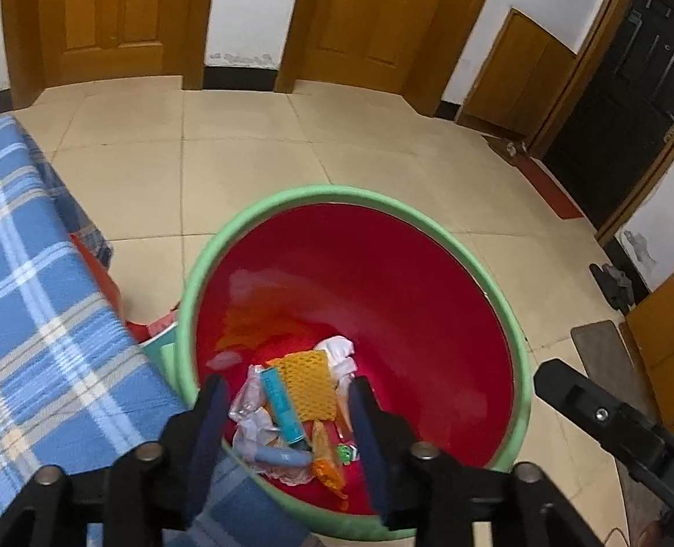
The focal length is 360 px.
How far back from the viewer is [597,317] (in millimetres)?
1303

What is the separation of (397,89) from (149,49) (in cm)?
148.0

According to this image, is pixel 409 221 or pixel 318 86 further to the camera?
pixel 318 86

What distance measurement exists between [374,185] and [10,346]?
126.2 centimetres

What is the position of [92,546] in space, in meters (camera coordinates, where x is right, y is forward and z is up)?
(-0.091, 0.081, -0.106)

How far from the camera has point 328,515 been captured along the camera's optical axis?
141mm

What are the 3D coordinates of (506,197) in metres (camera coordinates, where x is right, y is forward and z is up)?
(0.864, 1.628, 0.386)

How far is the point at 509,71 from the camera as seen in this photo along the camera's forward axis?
1781 mm

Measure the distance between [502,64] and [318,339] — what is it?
2156mm

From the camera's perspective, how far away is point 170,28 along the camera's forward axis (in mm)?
1276

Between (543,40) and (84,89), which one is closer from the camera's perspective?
(84,89)

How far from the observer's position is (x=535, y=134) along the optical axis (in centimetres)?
217.3

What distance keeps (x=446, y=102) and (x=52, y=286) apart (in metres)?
2.244

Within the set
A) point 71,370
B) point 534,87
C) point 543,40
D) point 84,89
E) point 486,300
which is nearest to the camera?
point 71,370

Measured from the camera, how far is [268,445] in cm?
33.8

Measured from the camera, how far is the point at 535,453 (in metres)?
0.788

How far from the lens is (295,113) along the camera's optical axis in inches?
58.69

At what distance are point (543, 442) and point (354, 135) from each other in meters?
1.390

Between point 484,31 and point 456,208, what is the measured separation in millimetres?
1184

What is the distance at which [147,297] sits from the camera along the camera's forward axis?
741 millimetres

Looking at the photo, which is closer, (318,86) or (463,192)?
(463,192)

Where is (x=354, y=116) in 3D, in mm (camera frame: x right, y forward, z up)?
(104, 1646, 782)

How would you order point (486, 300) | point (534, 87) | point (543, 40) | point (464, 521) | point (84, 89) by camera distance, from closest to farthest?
point (464, 521)
point (486, 300)
point (84, 89)
point (543, 40)
point (534, 87)
